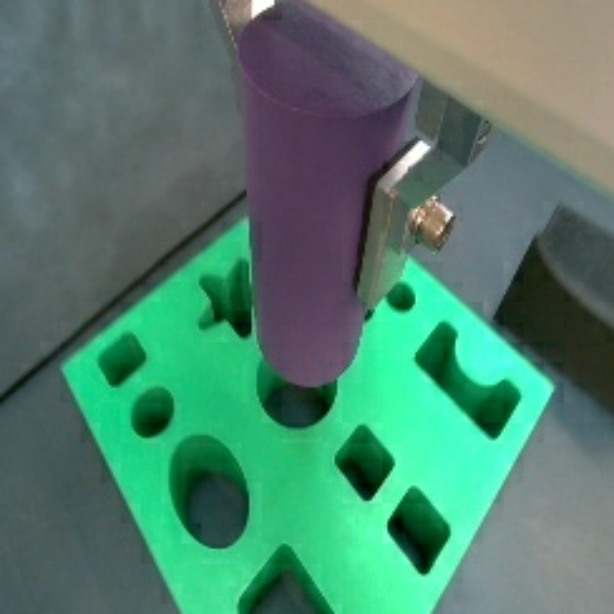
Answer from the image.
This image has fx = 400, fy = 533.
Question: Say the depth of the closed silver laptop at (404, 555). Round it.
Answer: closed silver laptop not found

Question: Pixel (207, 235) vs the tall muted-purple cylinder peg at (308, 232), which is nearer the lens?
Answer: the tall muted-purple cylinder peg at (308, 232)

Question: Find a green board and give the pixel.
Answer: (132, 421)

